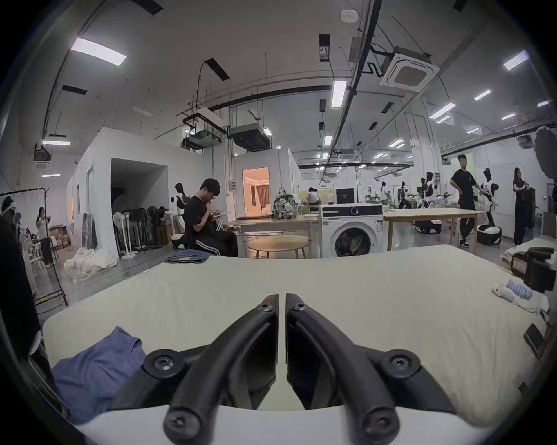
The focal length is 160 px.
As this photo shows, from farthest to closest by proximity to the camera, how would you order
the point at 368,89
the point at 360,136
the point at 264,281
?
1. the point at 360,136
2. the point at 368,89
3. the point at 264,281

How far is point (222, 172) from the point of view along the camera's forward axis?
5.947 meters

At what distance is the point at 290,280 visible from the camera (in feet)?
2.298

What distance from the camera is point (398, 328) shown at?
0.311m

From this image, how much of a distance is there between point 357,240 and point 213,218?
5.393 ft

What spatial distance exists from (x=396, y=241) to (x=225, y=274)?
3778 millimetres

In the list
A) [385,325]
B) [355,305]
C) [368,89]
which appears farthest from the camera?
[368,89]

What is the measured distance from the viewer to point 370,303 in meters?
0.457

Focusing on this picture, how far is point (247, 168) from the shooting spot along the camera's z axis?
6.553 meters

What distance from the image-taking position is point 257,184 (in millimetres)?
6902

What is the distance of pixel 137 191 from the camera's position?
4.389 meters

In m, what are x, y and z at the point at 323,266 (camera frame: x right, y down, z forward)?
(0.240, 0.232, 0.840)

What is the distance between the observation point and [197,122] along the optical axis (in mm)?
4630

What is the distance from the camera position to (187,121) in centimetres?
420.2

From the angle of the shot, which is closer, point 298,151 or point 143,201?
point 143,201

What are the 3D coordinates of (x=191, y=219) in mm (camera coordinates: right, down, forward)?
(-945, -38, 1628)

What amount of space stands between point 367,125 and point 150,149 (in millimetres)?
10046

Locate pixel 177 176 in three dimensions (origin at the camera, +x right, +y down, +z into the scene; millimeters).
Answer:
(-3244, -1496, 4558)

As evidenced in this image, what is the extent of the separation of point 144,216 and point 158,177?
1356 millimetres

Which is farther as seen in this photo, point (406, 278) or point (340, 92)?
point (340, 92)

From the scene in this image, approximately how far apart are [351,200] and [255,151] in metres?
5.057

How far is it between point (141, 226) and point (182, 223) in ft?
5.603

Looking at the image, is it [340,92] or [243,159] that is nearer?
[340,92]
